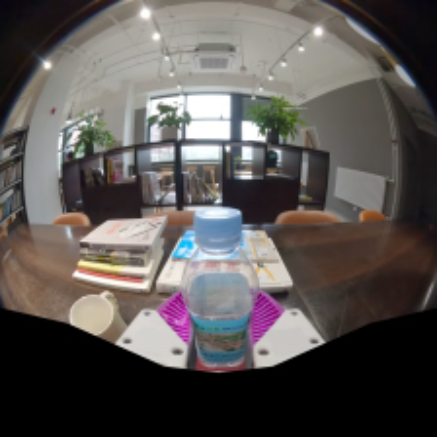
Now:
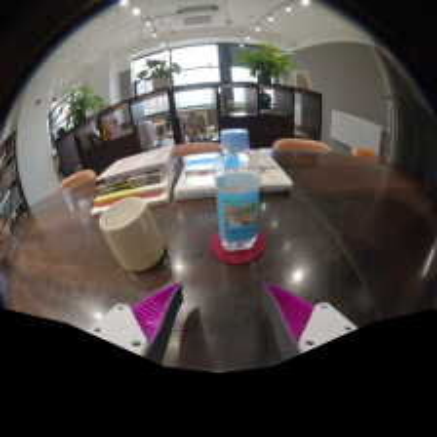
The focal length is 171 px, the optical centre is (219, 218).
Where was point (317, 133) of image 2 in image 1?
[322, 196]
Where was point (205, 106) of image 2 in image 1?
[213, 161]
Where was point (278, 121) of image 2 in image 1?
[283, 186]
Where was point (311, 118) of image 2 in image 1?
[316, 179]
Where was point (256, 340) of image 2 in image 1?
out of view
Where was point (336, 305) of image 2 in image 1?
out of view
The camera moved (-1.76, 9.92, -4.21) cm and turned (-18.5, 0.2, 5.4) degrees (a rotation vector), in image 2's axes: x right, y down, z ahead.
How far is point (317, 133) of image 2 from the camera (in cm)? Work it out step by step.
Match in image 1: (322, 196)
Lens distortion: too large to triangulate
Depth ~ 150.0 cm
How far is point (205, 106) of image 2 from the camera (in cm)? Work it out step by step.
Match in image 1: (213, 161)
Lens distortion: too large to triangulate
Depth ~ 445.9 cm
